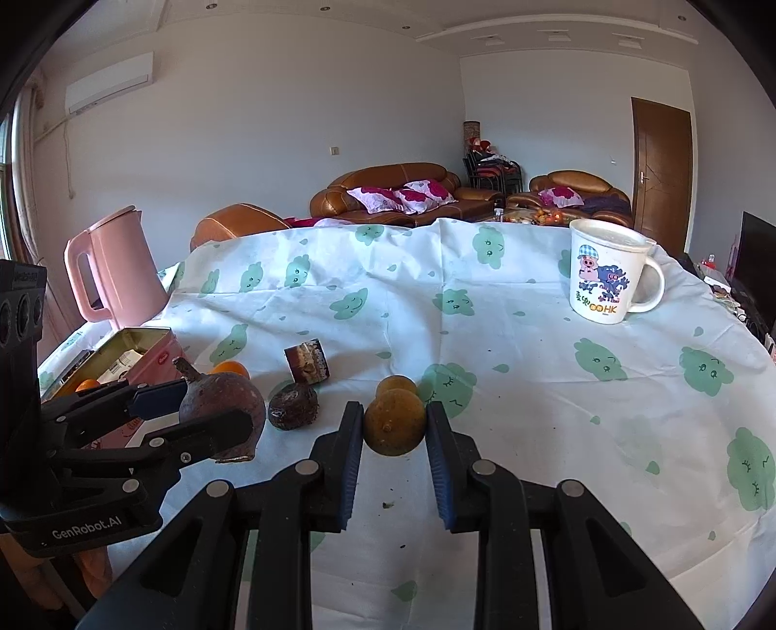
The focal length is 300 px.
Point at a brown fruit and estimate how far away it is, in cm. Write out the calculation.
Location: (394, 418)
Edges: (394, 388), (394, 455)
Span in pixels = 455 - 388 = 67 px
Physical span: about 2.6 cm
Distance from the camera = focal length * physical span / span in pixels = 300 * 2.6 / 67 = 11.6 cm
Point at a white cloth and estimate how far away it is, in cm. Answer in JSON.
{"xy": [515, 410], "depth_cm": 19.1}
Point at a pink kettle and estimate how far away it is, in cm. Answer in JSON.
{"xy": [141, 294], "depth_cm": 39.5}
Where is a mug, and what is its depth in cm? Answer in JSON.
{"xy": [610, 257], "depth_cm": 22.4}
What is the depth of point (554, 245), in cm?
35.4
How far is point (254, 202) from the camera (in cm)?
223.9
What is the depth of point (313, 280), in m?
0.42
